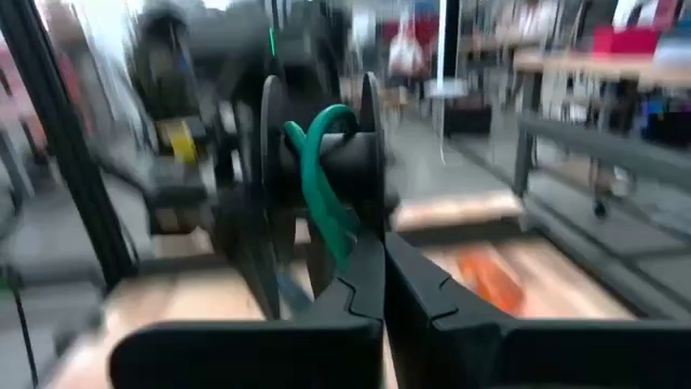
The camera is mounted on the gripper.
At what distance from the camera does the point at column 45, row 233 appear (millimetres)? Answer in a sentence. The point at column 45, row 233 sits 2485 millimetres from the camera.
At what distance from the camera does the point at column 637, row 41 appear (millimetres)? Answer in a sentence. The point at column 637, row 41 sits 1190 millimetres from the camera.
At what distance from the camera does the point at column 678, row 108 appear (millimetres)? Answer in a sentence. The point at column 678, row 108 sits 2480 millimetres from the camera.
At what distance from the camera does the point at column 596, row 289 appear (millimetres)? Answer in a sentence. The point at column 596, row 289 sits 489 millimetres from the camera.
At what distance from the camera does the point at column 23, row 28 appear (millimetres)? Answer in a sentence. The point at column 23, row 28 sits 425 millimetres from the camera.
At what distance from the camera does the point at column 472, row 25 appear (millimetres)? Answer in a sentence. The point at column 472, row 25 sits 4520 millimetres from the camera.
